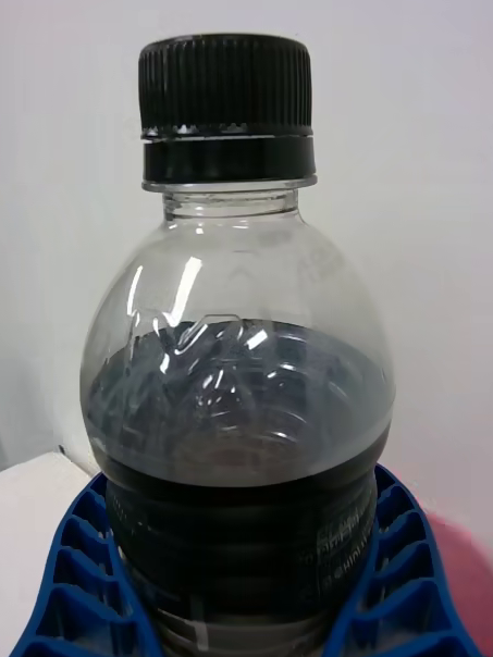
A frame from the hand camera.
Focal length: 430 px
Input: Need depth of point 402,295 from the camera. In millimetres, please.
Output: 307
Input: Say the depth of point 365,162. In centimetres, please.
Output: 30.3
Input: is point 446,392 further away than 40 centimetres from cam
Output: No.
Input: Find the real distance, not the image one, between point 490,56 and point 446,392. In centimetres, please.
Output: 20.6
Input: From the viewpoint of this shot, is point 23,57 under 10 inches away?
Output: No.
